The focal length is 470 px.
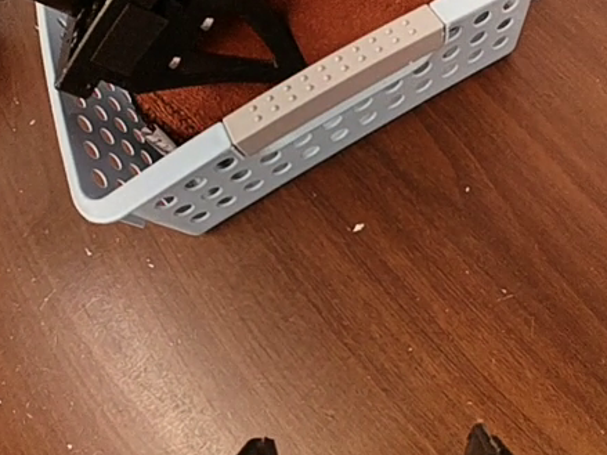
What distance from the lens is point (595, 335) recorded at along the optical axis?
0.573 feet

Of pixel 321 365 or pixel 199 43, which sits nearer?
pixel 199 43

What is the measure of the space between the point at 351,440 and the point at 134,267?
5.65 inches

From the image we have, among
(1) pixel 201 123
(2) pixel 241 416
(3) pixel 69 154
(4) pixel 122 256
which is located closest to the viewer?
(3) pixel 69 154

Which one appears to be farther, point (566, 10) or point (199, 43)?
point (566, 10)

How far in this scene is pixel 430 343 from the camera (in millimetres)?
196

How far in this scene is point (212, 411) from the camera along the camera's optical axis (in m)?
0.22

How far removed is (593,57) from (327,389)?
214mm

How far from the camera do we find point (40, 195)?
0.919 ft

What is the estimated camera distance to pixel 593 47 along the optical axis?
200mm

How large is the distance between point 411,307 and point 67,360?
199 mm

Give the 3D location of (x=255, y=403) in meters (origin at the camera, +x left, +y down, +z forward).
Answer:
(0.024, 0.083, 0.212)

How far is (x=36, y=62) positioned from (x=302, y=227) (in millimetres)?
264

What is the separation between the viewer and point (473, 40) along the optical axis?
18.0 cm

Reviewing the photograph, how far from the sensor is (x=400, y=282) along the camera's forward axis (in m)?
0.20

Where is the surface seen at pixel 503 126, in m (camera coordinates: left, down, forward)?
(-0.095, -0.048, 0.206)

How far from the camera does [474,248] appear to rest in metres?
0.20

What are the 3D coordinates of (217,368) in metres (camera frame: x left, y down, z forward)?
(0.043, 0.069, 0.221)

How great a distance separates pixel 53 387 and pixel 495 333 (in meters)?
0.25

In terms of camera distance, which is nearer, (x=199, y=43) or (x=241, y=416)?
(x=199, y=43)

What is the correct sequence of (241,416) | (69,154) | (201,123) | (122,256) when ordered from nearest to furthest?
(69,154), (201,123), (241,416), (122,256)

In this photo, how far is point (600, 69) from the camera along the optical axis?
0.646 ft

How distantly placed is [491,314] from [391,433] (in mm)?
69
